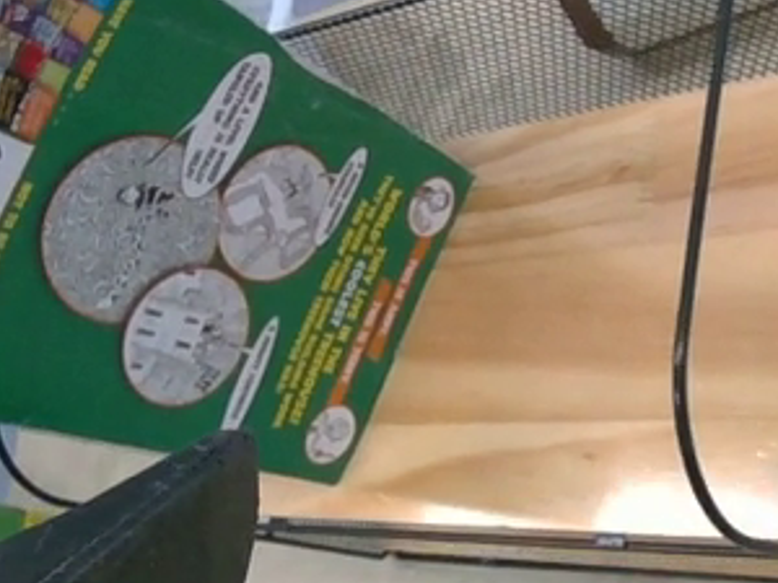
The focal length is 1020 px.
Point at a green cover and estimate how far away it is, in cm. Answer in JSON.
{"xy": [125, 231], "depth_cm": 28.4}
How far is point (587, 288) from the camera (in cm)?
35.3
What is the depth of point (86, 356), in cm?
28.7
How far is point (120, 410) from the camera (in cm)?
30.2
